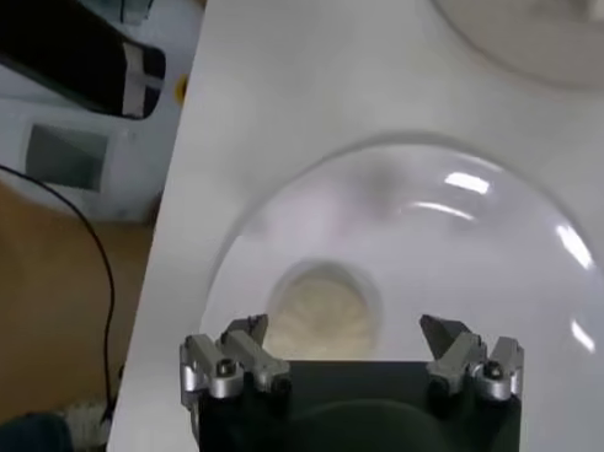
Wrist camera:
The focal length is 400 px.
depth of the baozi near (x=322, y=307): 0.320 meters
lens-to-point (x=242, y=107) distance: 0.353 meters
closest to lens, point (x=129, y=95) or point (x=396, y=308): point (x=396, y=308)
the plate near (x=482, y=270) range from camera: 0.319 meters
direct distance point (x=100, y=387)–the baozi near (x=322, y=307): 0.948 meters
